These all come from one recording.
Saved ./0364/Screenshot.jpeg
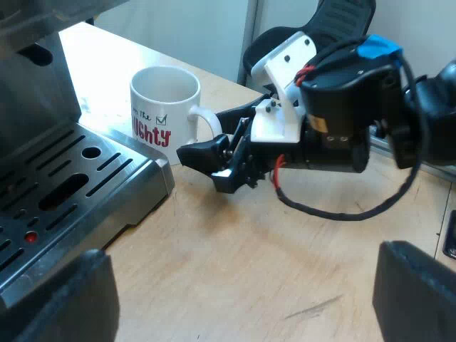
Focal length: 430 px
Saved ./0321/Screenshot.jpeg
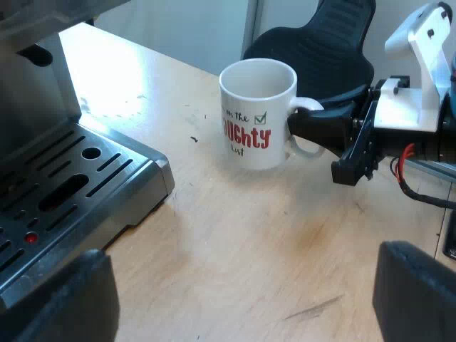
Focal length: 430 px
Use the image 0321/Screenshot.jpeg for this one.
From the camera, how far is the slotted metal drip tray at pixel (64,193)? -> 16.2 in
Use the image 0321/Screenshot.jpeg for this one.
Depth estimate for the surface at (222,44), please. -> 56.0 in
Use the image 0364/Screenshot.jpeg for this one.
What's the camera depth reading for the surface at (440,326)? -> 3.4 in
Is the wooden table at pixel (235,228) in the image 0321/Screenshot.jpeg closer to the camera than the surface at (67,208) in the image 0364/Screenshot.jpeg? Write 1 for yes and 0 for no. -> 0
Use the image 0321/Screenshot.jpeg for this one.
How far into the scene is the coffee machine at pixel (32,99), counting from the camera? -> 16.7 in
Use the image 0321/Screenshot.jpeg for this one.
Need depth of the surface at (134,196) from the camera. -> 16.8 in
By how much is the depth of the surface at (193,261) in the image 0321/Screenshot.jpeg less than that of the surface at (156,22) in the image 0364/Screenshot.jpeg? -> 41.3 in
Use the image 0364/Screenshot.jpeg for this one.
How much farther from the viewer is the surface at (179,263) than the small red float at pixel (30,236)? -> 2.5 in
